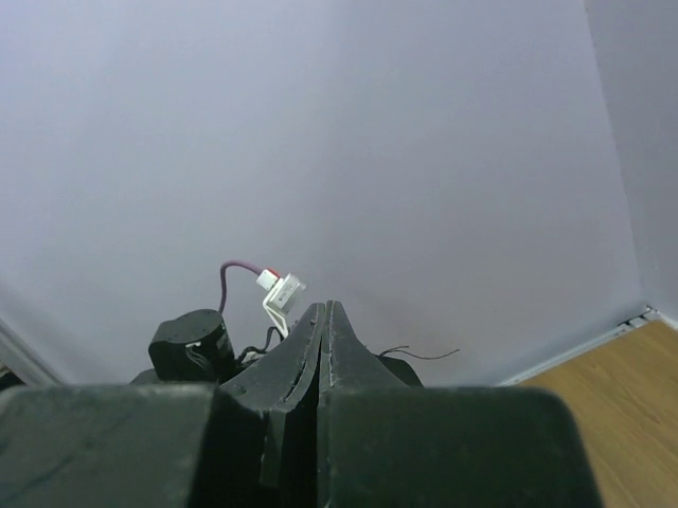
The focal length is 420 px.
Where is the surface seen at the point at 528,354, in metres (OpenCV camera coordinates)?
(0.380, 0.197, 0.846)

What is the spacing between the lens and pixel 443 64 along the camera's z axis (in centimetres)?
61.2

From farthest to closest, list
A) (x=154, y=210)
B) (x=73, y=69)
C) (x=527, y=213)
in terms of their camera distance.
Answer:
(x=527, y=213), (x=154, y=210), (x=73, y=69)

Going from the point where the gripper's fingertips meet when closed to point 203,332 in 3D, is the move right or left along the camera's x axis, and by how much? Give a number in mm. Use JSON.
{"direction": "left", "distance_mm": 123}

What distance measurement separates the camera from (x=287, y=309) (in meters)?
0.44

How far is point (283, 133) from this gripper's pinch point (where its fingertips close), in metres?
0.52

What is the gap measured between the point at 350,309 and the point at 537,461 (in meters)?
0.73

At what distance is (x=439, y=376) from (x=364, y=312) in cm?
22.2

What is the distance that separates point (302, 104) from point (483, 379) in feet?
2.09

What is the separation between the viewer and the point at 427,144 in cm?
65.7

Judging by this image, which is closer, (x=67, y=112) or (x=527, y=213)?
(x=67, y=112)

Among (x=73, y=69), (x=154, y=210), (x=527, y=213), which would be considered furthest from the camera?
(x=527, y=213)

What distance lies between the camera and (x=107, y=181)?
619mm

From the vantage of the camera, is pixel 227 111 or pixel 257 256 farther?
pixel 257 256

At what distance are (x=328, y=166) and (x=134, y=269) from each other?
0.36 metres

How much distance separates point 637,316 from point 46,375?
1.10 metres

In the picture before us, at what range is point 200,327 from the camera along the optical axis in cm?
39.9

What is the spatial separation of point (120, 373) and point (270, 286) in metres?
0.48

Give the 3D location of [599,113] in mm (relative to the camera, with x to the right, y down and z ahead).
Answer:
(419, -233, 672)

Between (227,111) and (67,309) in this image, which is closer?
(227,111)

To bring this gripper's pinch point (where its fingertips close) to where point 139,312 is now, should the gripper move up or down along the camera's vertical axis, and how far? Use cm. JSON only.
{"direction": "down", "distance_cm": 7.6}

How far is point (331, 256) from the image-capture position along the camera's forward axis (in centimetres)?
71.0

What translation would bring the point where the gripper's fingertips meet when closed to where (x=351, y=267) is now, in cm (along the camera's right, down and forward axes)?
(2.3, -0.2, 57.4)

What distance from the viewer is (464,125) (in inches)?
25.68

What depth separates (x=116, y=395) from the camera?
0.03 m

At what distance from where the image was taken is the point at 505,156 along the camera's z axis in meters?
0.68

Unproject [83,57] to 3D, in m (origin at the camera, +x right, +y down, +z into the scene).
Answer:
(-0.344, -0.266, 0.552)
